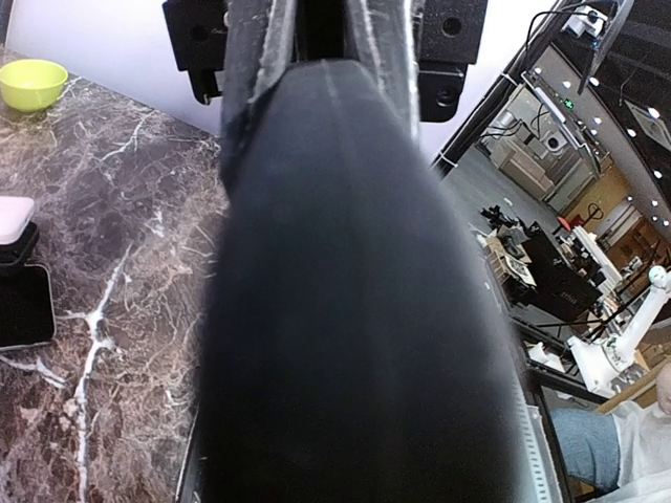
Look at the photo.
Using depth, how far is pixel (208, 59) from pixel (540, 304)? Roughly is fine. Answer in a sentence.

Measured in 3D, the distance from pixel (208, 59) to pixel (540, 304) is 10 ft.

Tell me: pixel (535, 235) or pixel (561, 287), which is nearer the camera? Answer in a sentence.

In the comparison between pixel (535, 235) and pixel (561, 287), the closer to the camera is pixel (561, 287).

Now find how far pixel (614, 69) is from pixel (561, 287). Roughly is fine. Answer in a sentence.

The distance separating pixel (561, 287) and pixel (614, 69) is roughly 11 ft.

which one closer to camera, pixel (593, 252) or pixel (208, 59)? Answer in a sentence.

Between pixel (208, 59) and pixel (593, 252), the nearer to the camera turns out to be pixel (208, 59).

Calculate the distance from pixel (535, 235) to pixel (593, 252). Roughly is fine. Answer in a sentence.

The real-world distance between pixel (535, 235) and pixel (593, 252) is approximately 3 ft.

So how far away from us is pixel (540, 304) in this picture? Roughly is fine. Answer in a sentence.

Seen from the camera, pixel (540, 304) lies at a depth of 9 ft.

